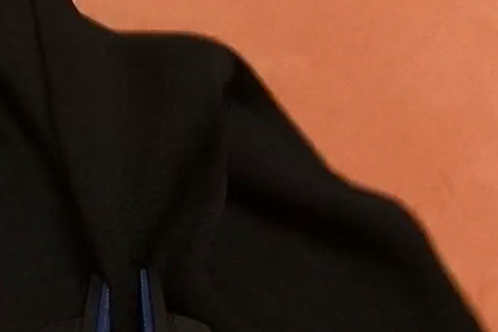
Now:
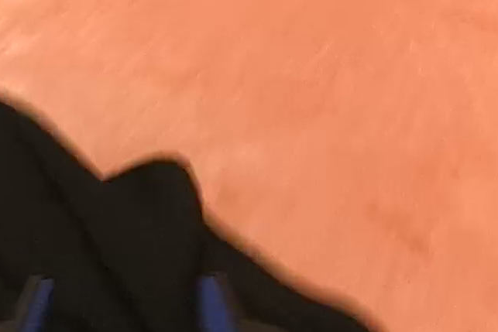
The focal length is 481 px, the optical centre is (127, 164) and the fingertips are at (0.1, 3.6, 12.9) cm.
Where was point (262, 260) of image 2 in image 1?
[306, 138]
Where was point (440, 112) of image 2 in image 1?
[461, 89]
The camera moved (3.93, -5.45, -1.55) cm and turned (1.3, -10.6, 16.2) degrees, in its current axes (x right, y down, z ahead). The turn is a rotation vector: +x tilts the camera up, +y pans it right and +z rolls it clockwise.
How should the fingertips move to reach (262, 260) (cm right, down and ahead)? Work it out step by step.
Match in image 1: (306, 138)
Lens distortion: small
With the camera's turn undone = (306, 138) rotated by (-1.3, 10.6, -16.2) degrees = (400, 81)
Shift in y = 81 - 260 = -179 px
Pixels from centre = 81 - 164 = -83 px
Depth = (focal length × move down - pixels from centre × move ahead) / shift = (481 × (-5.45) - (-83) × (-1.55)) / (-179) = (-2621.45 - 128.65) / (-179) = -2750.1 / (-179) = 15.4 cm
Right of the camera ≈ 4.5 cm
Down from the camera ≈ 3.2 cm
Offset = (right, down, depth) - fingertips = (4.5, 3.2, 15.4) - (0.1, 3.6, 12.9) = (4.4, -0.4, 2.5) cm
Would the fingertips close on that exact spot? no
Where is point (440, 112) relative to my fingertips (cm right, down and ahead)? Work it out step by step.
Match in image 1: (461, 89)
Lens distortion: too large to triangulate
Depth ≈ 16.3 cm
Right of the camera ≈ 12.6 cm
Down from the camera ≈ -2.1 cm
Offset = (right, down, depth) - fingertips = (12.6, -2.1, 16.3) - (0.1, 3.6, 12.9) = (12.5, -5.7, 3.4) cm
Would the fingertips close on that exact spot? no
